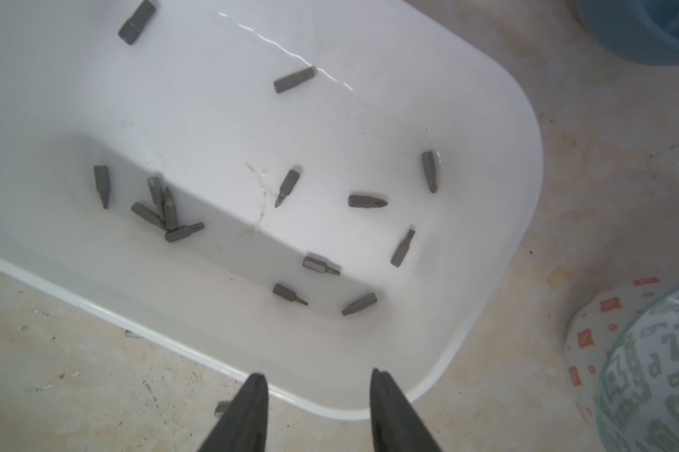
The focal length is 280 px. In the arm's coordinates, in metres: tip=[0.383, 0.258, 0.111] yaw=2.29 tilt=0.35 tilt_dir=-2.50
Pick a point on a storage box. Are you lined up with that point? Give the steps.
Storage box: at (522, 170)
Going straight down, the gripper lands at: (318, 277)
Offset right in the image ~ 0.087 m
Offset up in the image ~ 0.066 m
Image right, in the arm's axes = (cos(yaw), sin(yaw)) = (cos(2.29), sin(2.29)) = (-0.659, 0.752)
Image up, in the arm's axes = (-sin(yaw), cos(yaw)) = (-0.752, -0.659)
Move = offset right * image right + offset up * image up = 0.087 * (-0.659, 0.752) + 0.066 * (-0.752, -0.659) = (-0.107, 0.022) m
Goal = tip + move = (0.383, 0.258) + (-0.107, 0.022) = (0.276, 0.280) m
Distance to move = sqrt((-0.107)**2 + 0.022**2) = 0.109 m
Lined up (within 0.02 m)? 0.109 >= 0.02, so no
